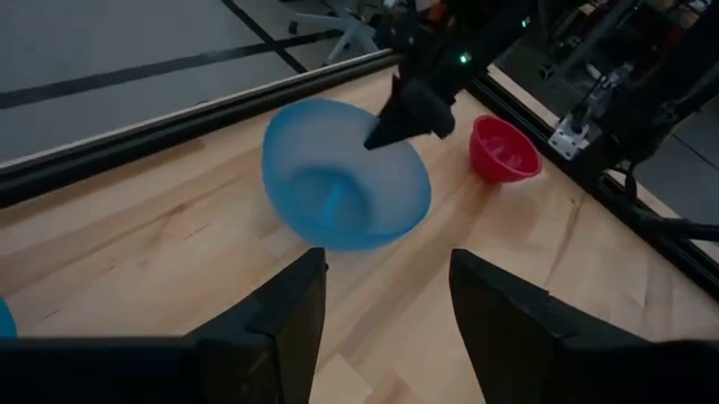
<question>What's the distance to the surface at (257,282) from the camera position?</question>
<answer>Close to 12.3 in.</answer>
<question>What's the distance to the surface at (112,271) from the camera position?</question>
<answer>Close to 10.8 in.</answer>
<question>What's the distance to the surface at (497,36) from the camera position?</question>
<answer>Close to 13.1 in.</answer>
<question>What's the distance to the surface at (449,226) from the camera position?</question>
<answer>Close to 17.6 in.</answer>
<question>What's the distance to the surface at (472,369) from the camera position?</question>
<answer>Close to 13.5 in.</answer>
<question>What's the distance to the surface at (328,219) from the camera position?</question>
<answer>Close to 15.0 in.</answer>
